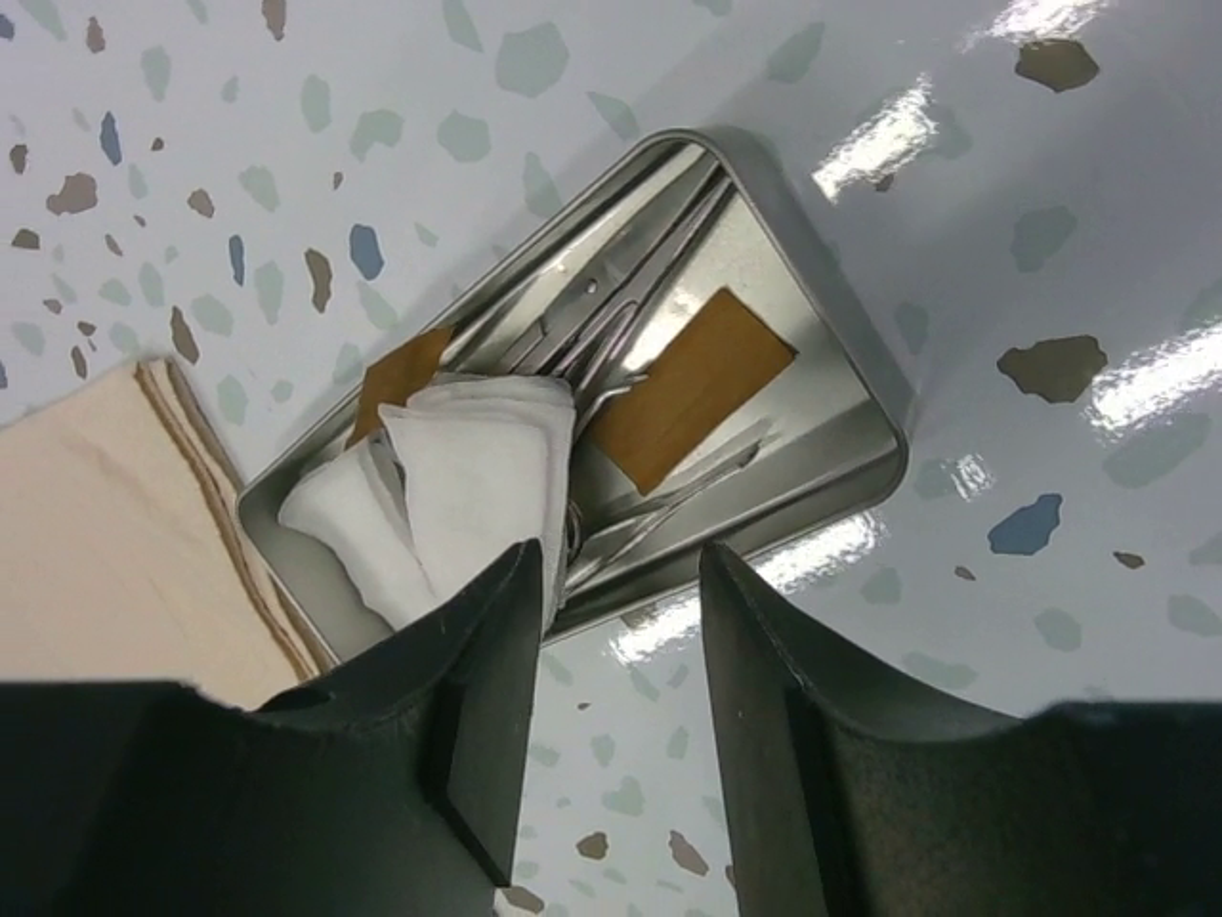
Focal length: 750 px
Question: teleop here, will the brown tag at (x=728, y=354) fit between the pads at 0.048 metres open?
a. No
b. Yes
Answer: b. Yes

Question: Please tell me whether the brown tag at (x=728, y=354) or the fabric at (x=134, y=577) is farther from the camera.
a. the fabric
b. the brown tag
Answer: a. the fabric

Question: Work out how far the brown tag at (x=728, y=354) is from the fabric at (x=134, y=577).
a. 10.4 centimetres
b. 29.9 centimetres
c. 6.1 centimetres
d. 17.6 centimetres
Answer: b. 29.9 centimetres

